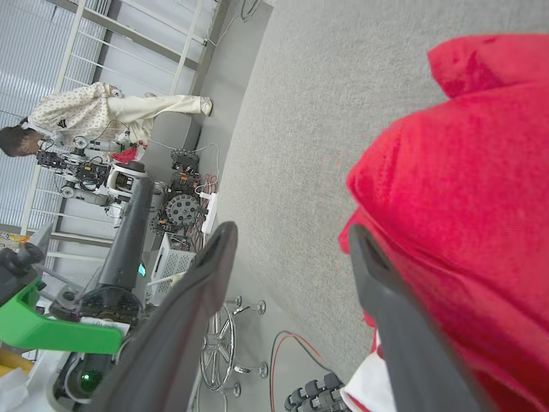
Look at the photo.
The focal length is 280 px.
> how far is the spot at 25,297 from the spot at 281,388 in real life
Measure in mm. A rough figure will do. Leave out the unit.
866
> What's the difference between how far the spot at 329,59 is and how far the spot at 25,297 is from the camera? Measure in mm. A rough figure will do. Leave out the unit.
43
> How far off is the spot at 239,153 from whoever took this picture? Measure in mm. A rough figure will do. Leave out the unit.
427
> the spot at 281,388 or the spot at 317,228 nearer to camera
spot at 317,228
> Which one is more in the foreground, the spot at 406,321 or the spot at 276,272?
spot at 406,321
